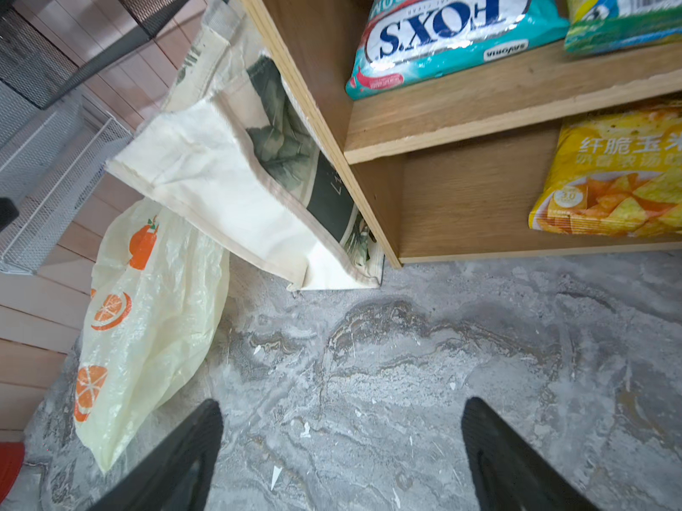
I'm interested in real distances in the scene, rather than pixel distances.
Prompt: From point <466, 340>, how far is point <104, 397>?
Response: Roughly 38.7 cm.

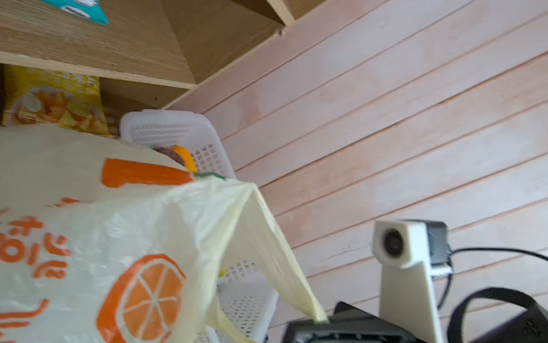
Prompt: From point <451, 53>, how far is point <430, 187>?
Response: Roughly 21.4 cm.

